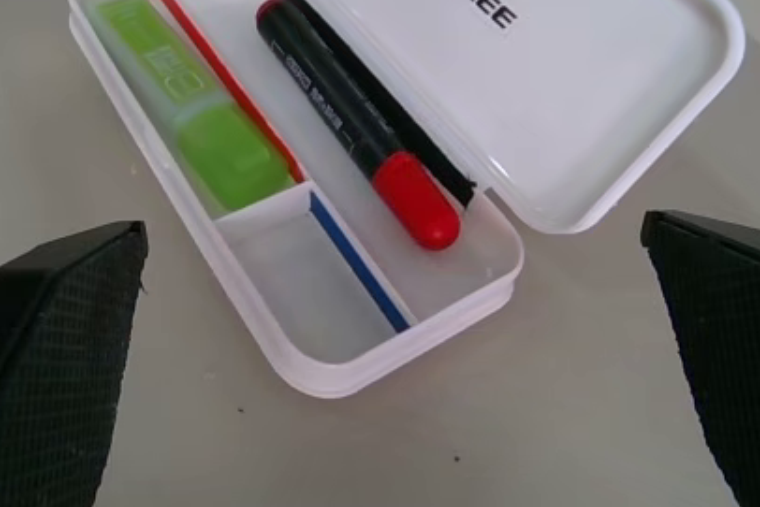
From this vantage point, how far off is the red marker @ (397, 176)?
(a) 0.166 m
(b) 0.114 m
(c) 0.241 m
(c)

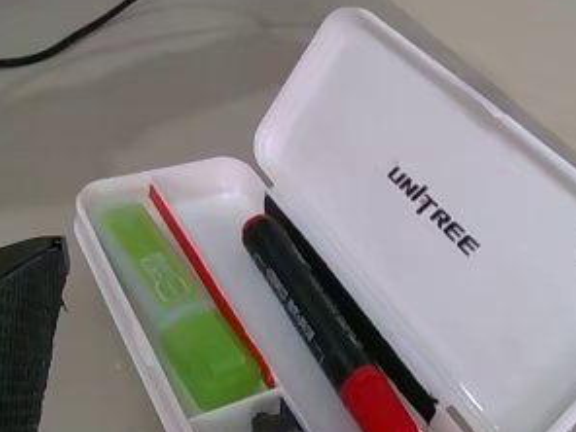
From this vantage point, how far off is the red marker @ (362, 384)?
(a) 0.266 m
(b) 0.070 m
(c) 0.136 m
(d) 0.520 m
(a)

